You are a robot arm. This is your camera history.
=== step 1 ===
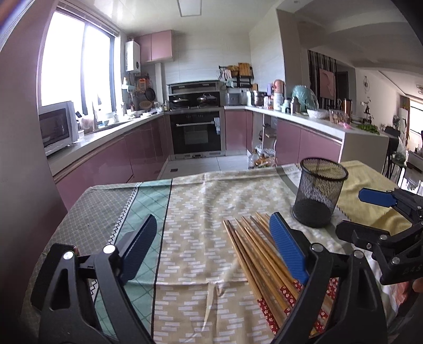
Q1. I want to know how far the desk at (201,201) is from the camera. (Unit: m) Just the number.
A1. 0.32

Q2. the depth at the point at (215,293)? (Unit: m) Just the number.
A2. 0.15

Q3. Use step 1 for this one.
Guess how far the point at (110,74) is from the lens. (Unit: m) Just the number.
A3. 1.71

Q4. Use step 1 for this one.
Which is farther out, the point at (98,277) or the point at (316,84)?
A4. point at (316,84)

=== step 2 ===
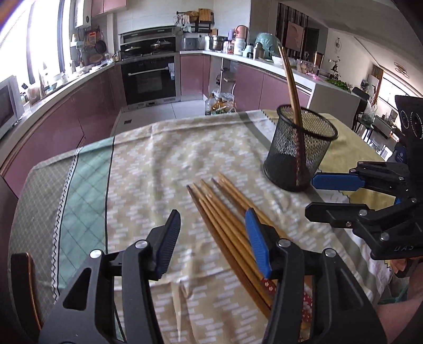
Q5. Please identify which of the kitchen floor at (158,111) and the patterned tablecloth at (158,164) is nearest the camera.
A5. patterned tablecloth

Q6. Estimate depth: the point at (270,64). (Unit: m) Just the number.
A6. 0.85

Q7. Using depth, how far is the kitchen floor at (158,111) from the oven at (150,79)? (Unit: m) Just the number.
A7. 0.51

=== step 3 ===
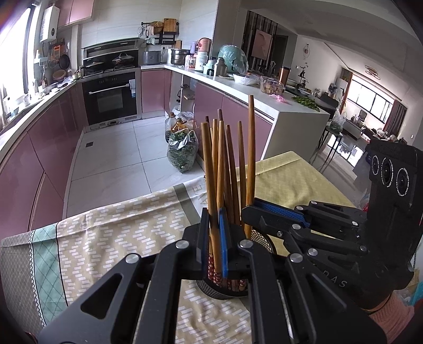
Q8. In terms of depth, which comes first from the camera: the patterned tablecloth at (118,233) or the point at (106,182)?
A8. patterned tablecloth at (118,233)

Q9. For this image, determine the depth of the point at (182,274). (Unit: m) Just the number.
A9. 0.07

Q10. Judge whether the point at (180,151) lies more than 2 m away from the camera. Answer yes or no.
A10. No.

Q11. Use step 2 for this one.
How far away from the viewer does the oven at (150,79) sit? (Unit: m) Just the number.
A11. 1.90

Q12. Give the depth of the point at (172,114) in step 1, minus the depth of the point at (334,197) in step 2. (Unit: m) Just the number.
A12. 2.08

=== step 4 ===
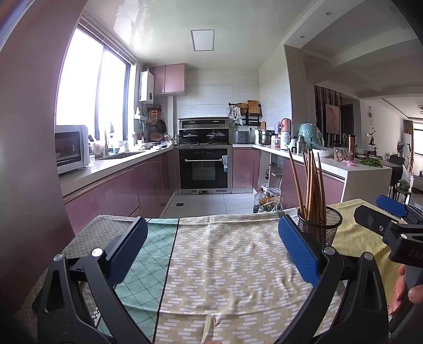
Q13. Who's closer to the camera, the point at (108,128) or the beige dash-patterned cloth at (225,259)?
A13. beige dash-patterned cloth at (225,259)

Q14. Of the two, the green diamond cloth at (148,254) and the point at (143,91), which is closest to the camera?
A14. green diamond cloth at (148,254)

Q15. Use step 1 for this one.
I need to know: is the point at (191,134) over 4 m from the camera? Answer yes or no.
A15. No.

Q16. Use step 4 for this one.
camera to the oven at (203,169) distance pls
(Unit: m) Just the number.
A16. 2.55

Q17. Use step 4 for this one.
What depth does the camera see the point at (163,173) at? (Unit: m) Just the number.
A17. 1.99

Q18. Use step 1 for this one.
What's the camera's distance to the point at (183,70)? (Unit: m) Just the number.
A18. 2.47

